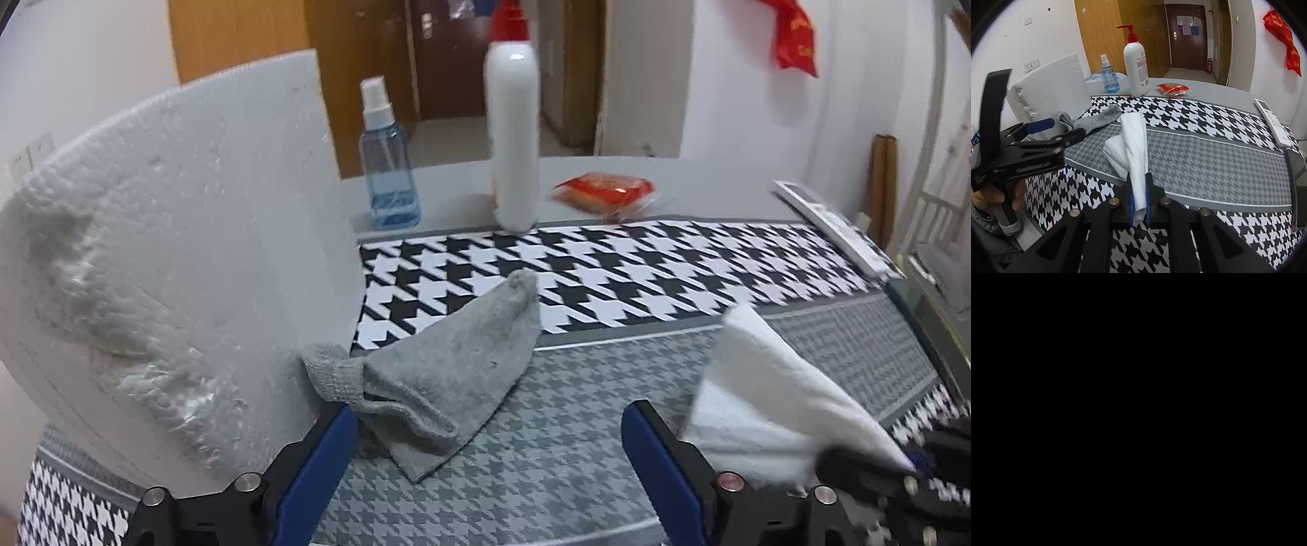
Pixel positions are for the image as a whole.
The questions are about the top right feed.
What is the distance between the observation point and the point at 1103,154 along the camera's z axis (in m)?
0.201

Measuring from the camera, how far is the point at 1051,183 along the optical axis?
17.1cm

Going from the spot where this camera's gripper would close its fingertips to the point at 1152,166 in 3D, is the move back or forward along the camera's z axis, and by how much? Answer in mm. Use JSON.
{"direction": "forward", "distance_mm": 43}

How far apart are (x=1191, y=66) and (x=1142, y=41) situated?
7.437 ft

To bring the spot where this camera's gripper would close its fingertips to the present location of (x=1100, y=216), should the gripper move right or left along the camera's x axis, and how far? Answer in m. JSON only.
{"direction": "left", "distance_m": 0.022}

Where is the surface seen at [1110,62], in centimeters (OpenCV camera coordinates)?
(-33.5, -95.1, 126.6)

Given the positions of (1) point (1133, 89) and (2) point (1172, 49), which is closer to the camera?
(1) point (1133, 89)

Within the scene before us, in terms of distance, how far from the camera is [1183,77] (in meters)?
2.513

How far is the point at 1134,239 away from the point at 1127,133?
11.5 centimetres

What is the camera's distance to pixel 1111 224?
2.41 inches

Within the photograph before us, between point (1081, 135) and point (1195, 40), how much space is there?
12.433ft

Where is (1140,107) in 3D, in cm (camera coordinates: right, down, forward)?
(0.2, -8.1, 28.8)

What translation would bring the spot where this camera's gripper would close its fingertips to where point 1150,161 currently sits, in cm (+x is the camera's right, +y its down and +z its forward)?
(1.4, -1.1, 5.1)

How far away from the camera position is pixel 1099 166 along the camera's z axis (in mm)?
185

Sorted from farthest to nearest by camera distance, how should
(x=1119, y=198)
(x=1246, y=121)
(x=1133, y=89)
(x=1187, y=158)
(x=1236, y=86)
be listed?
(x=1236, y=86) → (x=1133, y=89) → (x=1246, y=121) → (x=1187, y=158) → (x=1119, y=198)

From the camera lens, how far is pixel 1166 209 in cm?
6.9

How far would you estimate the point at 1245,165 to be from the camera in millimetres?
143

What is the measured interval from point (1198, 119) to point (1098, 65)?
1586 mm

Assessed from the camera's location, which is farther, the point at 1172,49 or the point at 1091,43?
the point at 1172,49

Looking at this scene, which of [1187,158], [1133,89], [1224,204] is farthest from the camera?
[1133,89]

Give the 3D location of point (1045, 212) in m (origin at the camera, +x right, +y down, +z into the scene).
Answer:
(-0.141, 0.105, 0.133)

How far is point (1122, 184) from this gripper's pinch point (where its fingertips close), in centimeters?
4.2

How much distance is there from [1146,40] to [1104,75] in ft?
5.639

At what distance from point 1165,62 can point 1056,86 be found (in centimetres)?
310.5

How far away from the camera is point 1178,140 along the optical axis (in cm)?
19.9

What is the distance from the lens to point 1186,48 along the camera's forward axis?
2615 mm

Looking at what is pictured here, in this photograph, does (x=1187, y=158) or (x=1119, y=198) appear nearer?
(x=1119, y=198)
